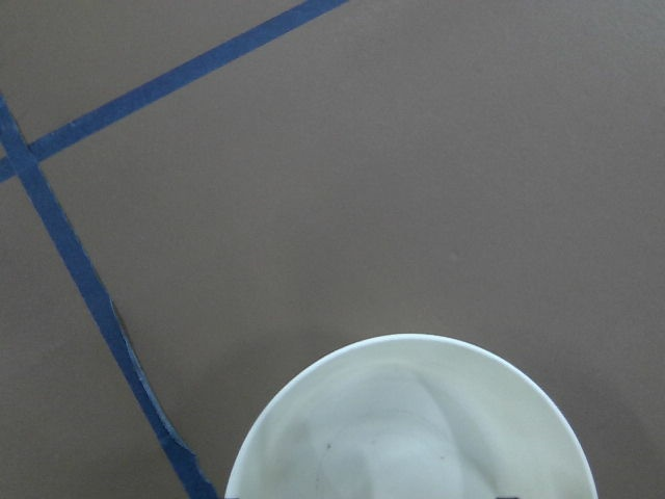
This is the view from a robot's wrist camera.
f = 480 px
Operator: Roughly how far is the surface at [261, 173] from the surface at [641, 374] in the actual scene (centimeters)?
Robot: 19.0 cm.
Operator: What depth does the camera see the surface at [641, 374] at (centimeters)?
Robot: 21.1 cm.
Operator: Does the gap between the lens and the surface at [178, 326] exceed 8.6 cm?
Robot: Yes.
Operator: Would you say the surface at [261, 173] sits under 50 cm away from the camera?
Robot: Yes.
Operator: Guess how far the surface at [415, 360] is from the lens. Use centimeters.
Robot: 19.5 cm.
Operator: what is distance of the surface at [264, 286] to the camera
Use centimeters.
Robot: 20.9 cm.
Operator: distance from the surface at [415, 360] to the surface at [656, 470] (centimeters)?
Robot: 11.6 cm.
